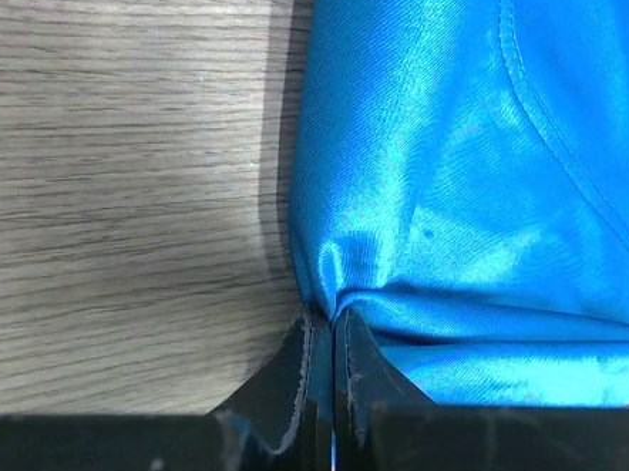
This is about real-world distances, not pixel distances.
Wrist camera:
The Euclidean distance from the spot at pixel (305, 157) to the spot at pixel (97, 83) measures 4.6 cm.
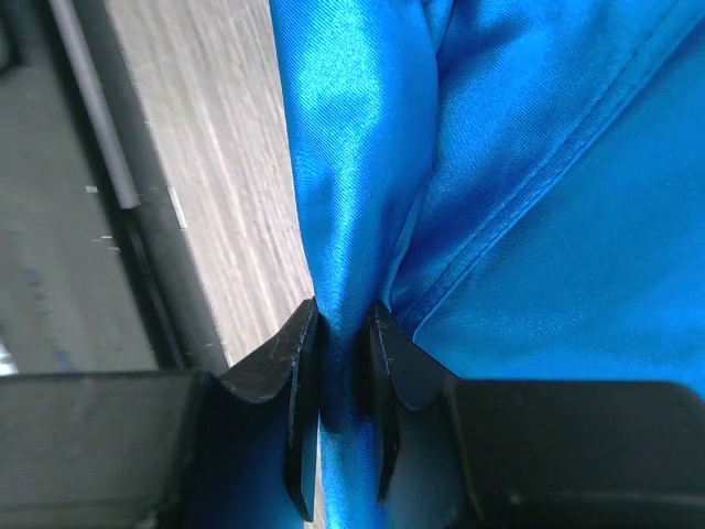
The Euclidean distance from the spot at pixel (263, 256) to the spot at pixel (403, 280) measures 6.0 cm.
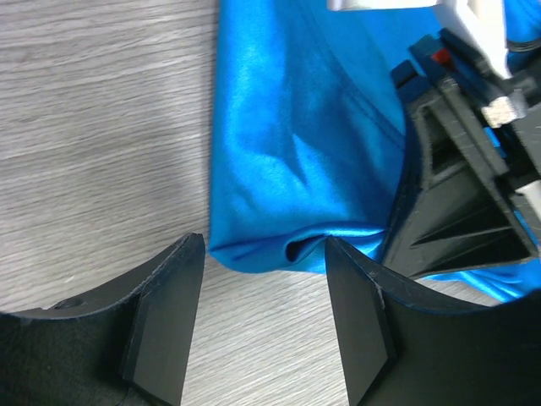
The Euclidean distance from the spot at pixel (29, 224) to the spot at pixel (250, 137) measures 11.3 cm.
